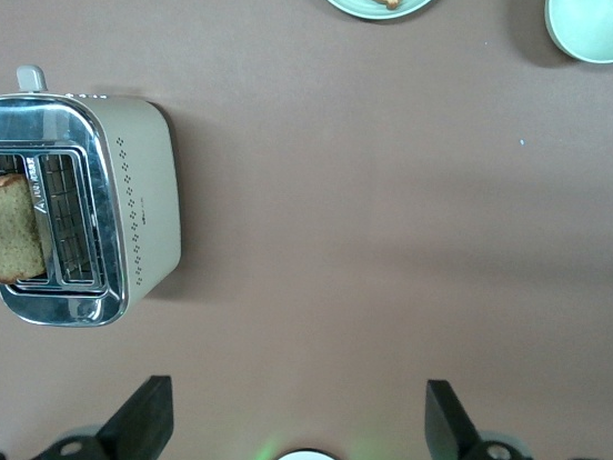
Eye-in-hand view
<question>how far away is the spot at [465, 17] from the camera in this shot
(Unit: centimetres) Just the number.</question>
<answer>51.8</answer>
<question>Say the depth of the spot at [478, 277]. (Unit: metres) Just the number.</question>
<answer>0.607</answer>
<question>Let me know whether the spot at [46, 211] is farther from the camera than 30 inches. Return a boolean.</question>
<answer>false</answer>
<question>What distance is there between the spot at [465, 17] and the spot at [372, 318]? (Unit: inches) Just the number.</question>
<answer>16.6</answer>
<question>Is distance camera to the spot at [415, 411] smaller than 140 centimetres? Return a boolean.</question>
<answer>true</answer>
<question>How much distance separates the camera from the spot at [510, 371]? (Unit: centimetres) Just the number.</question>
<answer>64.2</answer>
